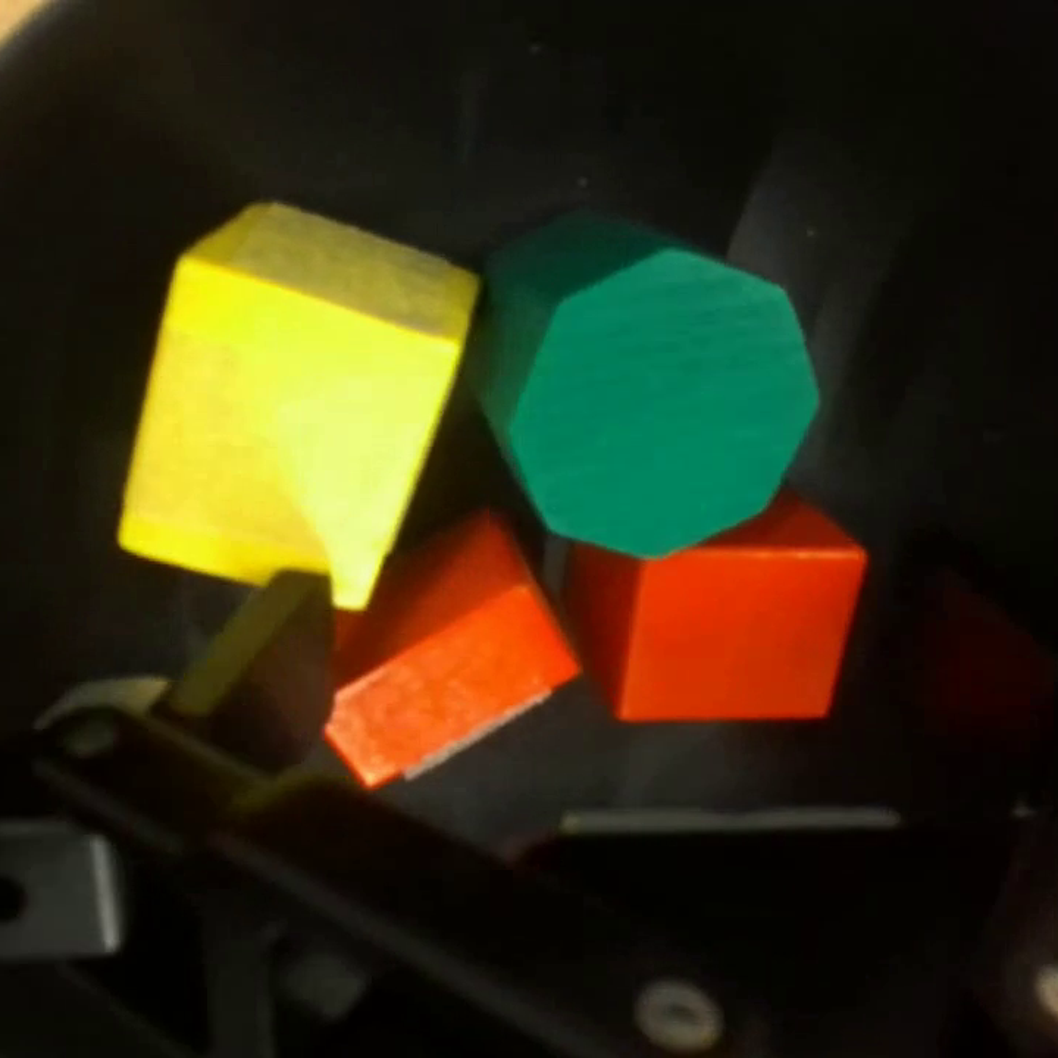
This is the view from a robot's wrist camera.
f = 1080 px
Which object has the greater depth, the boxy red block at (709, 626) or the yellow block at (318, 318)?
the boxy red block
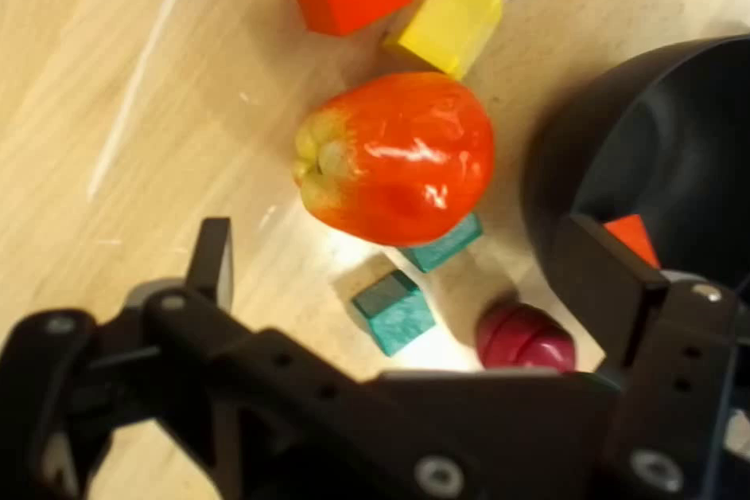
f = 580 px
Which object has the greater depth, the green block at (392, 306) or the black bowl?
the black bowl
